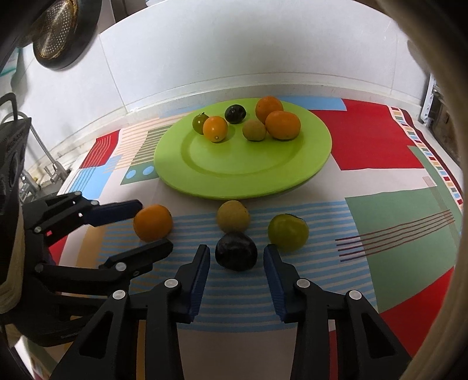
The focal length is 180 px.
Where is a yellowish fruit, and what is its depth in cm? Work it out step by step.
Pixel: (233, 216)
Edges: (215, 217), (249, 215)
Apparent size = sqrt((249 - 215)**2 + (217 - 215)**2) = 34 px
Real size ~ 2.5 cm
Distance = focal length * real size / apparent size = 180 * 2.5 / 34 = 13.2 cm
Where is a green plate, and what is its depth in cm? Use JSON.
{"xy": [234, 175], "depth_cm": 17.2}
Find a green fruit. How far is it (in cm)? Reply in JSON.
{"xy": [288, 232], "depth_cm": 11.2}
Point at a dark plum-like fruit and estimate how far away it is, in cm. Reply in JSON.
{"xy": [236, 250], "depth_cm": 11.0}
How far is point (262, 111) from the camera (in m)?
0.21
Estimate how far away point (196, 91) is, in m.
0.28
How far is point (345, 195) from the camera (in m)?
0.15
